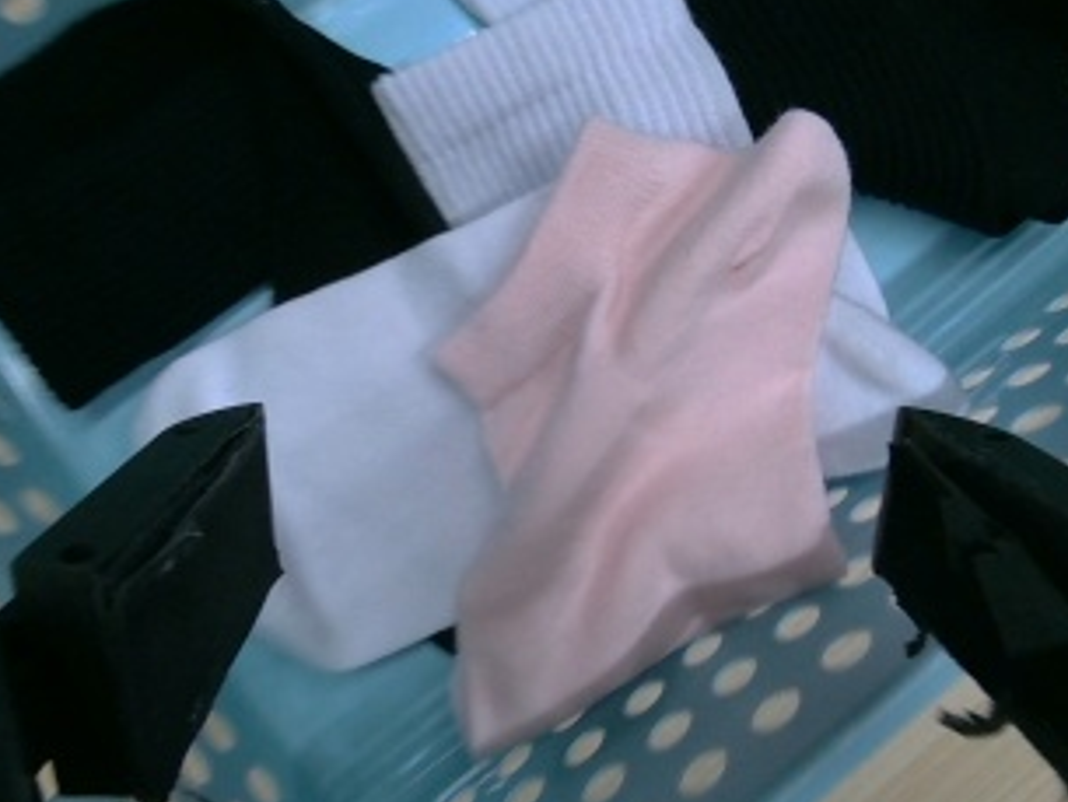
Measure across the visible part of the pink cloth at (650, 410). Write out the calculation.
True size ≈ 10.3 cm
Endpoints: (637, 135), (663, 653)
Size in pixels = √((663 − 637)² + (653 − 135)²) = 519 px
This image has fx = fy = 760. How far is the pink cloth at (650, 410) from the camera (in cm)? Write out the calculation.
Depth = focal length × true size / size in pixels = 760 × 10.3 / 519 = 15.1 cm
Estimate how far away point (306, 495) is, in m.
0.175
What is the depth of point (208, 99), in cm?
17.8
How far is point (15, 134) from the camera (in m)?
0.172
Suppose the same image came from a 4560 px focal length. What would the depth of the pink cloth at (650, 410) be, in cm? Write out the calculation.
Depth = focal length × true size / size in pixels = 4560 × 10.3 / 519 = 90.5 cm
